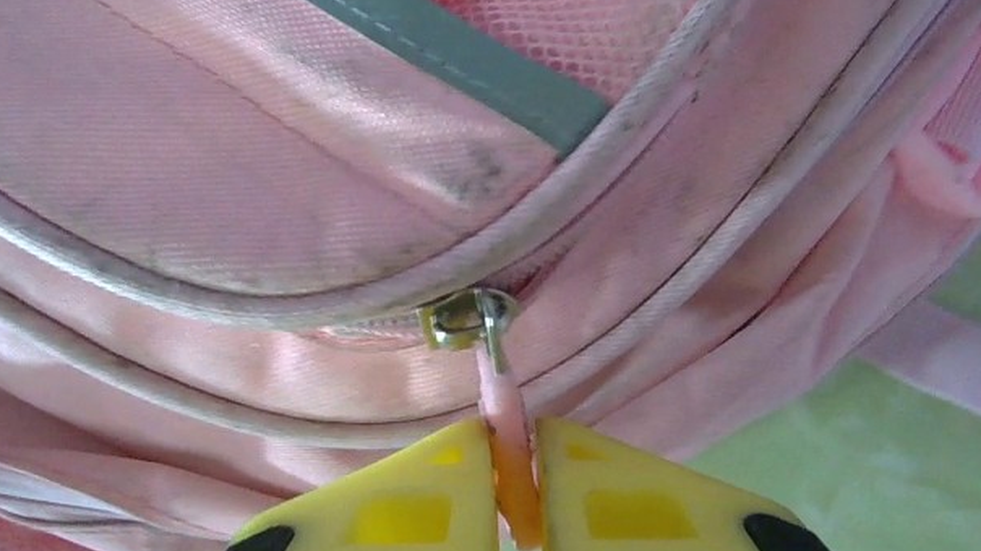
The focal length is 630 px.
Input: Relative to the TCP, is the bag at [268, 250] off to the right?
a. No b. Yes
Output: a
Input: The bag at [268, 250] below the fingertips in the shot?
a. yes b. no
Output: b
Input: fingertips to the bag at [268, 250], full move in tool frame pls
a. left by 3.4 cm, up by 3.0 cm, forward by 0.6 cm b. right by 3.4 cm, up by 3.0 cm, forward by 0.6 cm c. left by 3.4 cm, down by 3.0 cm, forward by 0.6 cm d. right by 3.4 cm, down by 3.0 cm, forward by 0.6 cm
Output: a
